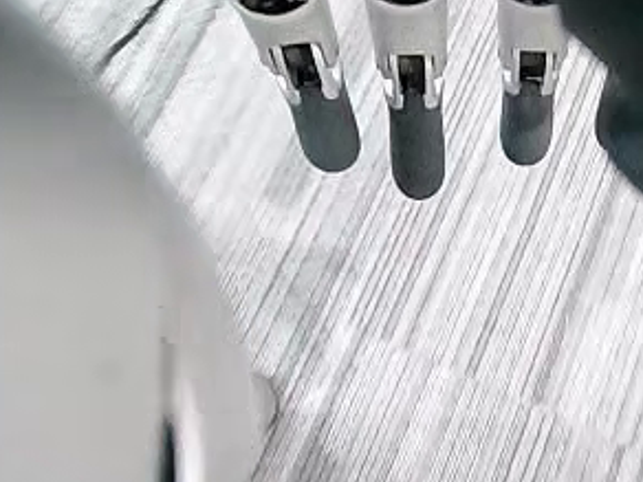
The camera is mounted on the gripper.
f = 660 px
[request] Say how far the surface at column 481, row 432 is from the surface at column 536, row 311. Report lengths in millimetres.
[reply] About 127 millimetres, straight-line.
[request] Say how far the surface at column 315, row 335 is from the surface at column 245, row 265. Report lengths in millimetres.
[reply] About 82 millimetres, straight-line.
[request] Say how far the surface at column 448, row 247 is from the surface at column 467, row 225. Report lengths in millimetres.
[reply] About 31 millimetres, straight-line.
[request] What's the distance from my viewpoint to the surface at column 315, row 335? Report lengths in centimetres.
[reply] About 56.3 centimetres.
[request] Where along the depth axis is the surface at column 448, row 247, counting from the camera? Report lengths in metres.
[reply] Estimated at 0.601 metres.
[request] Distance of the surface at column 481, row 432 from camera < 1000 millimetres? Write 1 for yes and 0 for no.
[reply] 1
